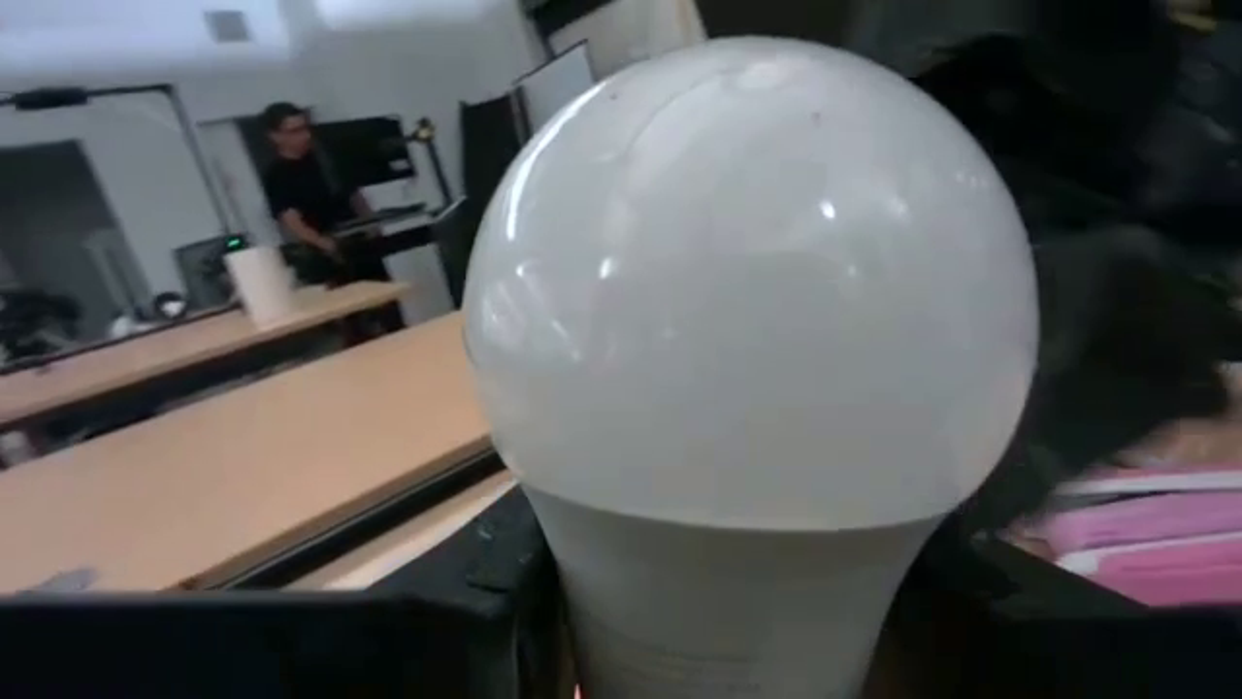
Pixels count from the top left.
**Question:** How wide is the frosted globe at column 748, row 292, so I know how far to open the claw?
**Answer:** About 6.1 centimetres.

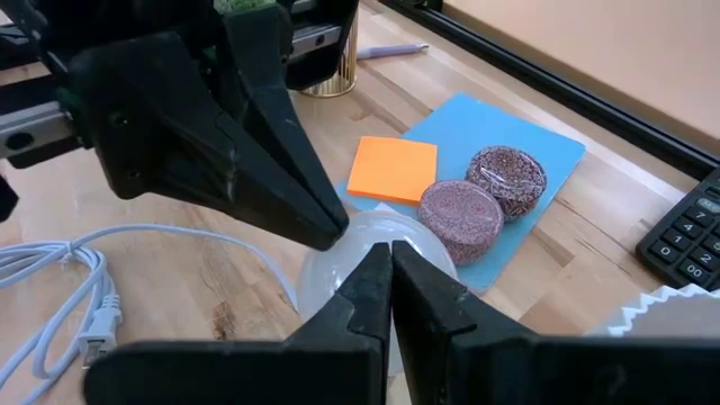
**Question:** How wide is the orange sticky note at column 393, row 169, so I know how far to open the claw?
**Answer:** About 7.7 centimetres.

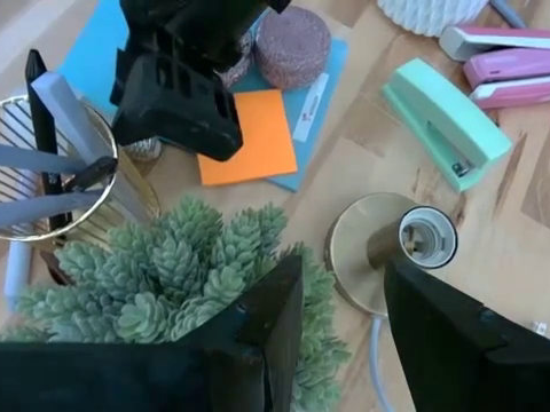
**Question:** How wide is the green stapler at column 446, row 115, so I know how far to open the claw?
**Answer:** About 5.1 centimetres.

